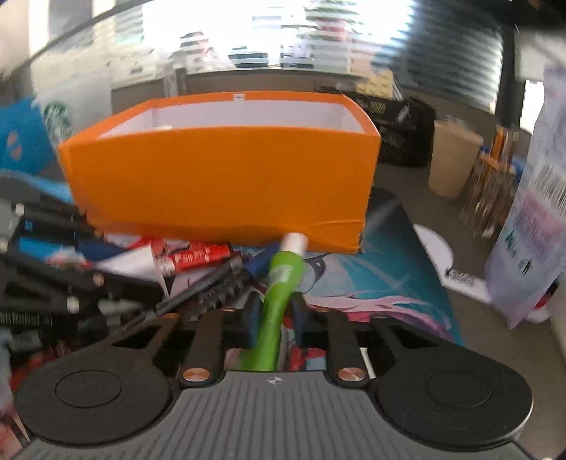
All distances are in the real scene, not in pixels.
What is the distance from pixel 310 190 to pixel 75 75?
75.9 cm

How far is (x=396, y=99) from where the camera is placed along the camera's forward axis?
398mm

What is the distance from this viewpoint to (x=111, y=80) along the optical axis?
48.3 centimetres

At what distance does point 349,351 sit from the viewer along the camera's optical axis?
6.8cm

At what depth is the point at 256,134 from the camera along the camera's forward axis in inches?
6.47

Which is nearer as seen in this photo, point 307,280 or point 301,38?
point 307,280

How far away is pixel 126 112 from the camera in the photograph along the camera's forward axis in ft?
0.935

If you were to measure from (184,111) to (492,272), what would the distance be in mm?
423

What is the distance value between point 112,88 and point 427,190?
27.90 inches

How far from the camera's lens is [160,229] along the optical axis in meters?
0.226

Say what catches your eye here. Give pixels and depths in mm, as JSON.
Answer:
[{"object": "glossy printed mat", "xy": [371, 280], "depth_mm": 195}, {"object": "green tube", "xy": [279, 294], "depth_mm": 135}]

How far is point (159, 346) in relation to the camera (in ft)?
0.219

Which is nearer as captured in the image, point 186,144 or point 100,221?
point 186,144

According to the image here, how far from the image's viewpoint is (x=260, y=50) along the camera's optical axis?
0.415 m

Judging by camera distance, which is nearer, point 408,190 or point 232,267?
point 232,267

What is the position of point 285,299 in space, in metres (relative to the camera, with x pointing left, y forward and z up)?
(-0.006, 0.133, -0.033)

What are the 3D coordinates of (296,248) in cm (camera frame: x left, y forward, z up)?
(-1.6, 18.2, -0.9)

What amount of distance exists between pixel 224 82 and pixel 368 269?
17.82 inches
